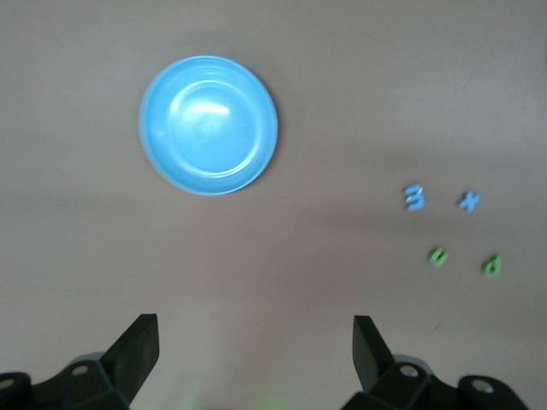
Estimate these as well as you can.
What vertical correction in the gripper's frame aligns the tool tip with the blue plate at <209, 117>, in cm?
up 16.9 centimetres

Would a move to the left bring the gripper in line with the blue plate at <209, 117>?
yes

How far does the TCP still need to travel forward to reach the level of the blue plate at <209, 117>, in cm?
34.7 centimetres

